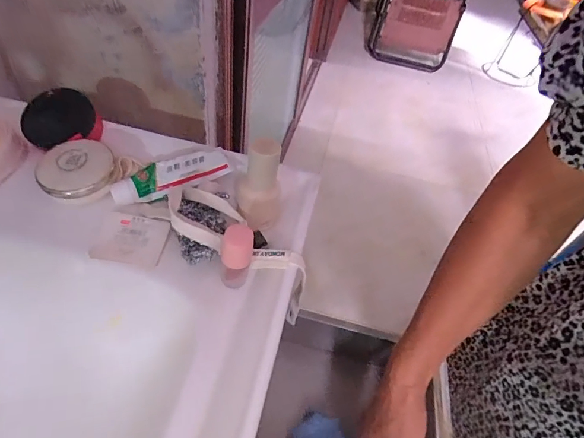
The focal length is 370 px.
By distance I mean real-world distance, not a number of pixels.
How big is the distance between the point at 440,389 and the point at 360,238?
95.9 centimetres

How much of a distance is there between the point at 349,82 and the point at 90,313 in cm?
189.1

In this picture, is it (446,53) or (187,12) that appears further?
(446,53)

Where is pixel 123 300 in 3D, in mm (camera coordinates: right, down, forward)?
(-156, 75, 337)

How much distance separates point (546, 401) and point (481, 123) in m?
1.639

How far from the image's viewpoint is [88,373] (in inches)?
13.38

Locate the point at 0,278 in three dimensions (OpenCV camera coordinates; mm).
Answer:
(-267, 54, 331)

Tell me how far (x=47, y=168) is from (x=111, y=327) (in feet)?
0.536

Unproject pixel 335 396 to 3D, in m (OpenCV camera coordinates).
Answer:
(0.057, 0.239, 0.501)

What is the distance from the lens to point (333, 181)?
1530 millimetres

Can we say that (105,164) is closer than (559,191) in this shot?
No

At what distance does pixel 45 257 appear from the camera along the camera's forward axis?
336 mm

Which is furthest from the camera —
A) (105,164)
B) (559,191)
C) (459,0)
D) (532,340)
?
(459,0)

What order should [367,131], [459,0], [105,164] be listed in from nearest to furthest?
[105,164], [367,131], [459,0]

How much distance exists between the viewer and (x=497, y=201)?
33.6 cm

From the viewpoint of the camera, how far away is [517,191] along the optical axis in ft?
1.061

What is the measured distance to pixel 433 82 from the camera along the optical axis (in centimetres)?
201.8

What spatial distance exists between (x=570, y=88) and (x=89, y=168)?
1.264 feet

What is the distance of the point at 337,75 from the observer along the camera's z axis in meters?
1.996

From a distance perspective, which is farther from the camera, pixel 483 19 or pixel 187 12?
pixel 483 19

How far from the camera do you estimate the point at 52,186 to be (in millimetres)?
339

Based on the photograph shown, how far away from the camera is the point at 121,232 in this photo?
1.121 ft

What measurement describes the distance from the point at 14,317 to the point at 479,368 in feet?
1.987
